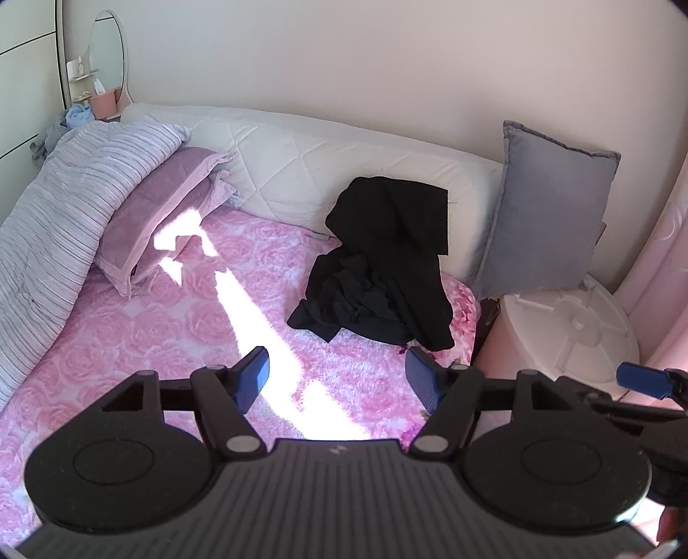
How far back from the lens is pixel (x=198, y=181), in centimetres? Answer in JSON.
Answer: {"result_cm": 78.9}
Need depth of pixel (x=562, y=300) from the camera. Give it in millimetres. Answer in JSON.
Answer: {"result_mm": 726}
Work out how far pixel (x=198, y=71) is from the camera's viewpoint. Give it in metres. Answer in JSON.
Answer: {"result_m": 0.923}
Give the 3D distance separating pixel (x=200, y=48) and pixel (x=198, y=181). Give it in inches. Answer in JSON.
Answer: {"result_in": 22.8}
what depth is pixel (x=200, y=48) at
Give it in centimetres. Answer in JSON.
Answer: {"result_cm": 86.1}
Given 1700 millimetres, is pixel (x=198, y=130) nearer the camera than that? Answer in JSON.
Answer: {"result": true}
